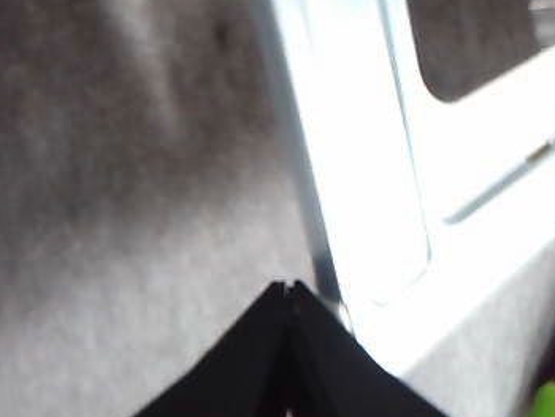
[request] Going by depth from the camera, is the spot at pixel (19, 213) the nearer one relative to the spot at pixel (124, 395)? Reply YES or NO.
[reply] YES
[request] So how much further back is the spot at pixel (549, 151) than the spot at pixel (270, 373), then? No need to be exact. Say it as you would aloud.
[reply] Six centimetres
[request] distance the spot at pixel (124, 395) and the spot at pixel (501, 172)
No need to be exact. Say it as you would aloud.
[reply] Nine centimetres
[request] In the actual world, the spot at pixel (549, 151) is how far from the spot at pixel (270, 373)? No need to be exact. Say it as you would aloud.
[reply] Ten centimetres
